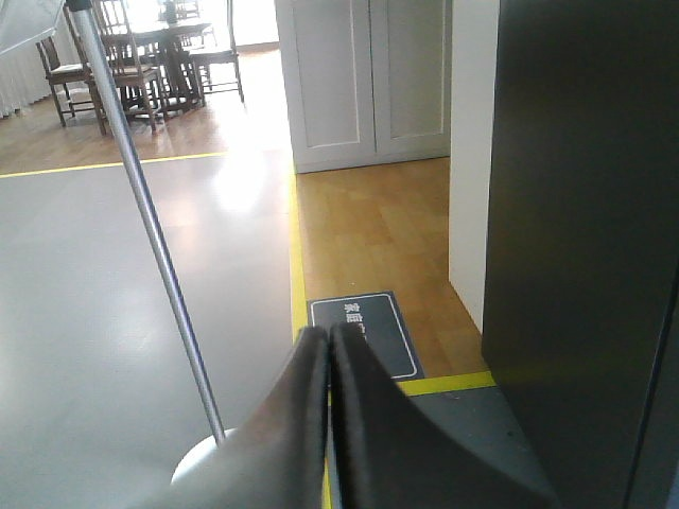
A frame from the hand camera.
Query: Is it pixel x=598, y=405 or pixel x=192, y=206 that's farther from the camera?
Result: pixel x=192, y=206
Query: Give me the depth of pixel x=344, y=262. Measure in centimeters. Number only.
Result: 198
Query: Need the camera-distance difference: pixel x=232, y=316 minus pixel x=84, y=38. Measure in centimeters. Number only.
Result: 103
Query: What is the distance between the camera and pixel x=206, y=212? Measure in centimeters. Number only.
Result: 254
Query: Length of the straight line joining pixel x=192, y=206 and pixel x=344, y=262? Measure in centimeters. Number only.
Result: 101
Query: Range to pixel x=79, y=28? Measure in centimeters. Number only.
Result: 72
